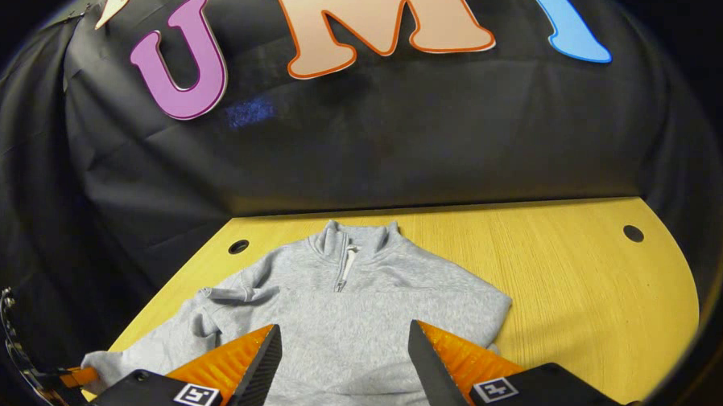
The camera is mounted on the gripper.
Please determine whether the surface at (x=145, y=297) is closer to the camera than the surface at (x=302, y=116).
no
Which is nearer to the camera, would you say: the surface at (x=238, y=403) or the surface at (x=286, y=163)?
The surface at (x=238, y=403) is closer.
I'm wondering how far the surface at (x=238, y=403) is from the surface at (x=361, y=153). Answer in millimeters.
488 millimetres or so.
What's the depth to the surface at (x=361, y=153) (millimeters)?
Estimated at 503 millimetres.
I need the actual distance from the surface at (x=302, y=116) to the surface at (x=145, y=297), not the on-screen one. Answer in millimeters.
roughly 963 millimetres
